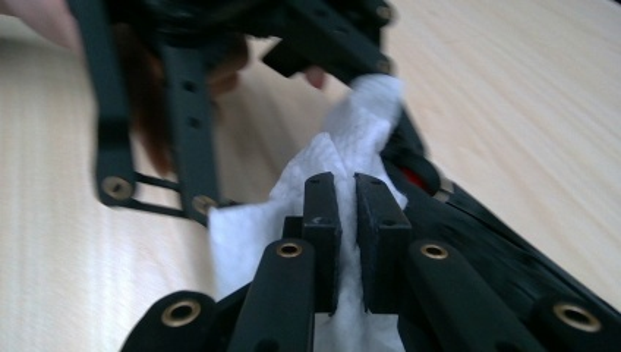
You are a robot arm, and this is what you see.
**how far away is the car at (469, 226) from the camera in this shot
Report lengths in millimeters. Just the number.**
95

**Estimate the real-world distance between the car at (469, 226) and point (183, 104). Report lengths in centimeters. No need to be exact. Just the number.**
9

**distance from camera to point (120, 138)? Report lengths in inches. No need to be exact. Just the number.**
3

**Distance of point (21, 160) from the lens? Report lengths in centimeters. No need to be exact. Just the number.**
15

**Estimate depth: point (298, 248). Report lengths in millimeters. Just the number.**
66

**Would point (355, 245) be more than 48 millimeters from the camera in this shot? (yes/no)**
Yes

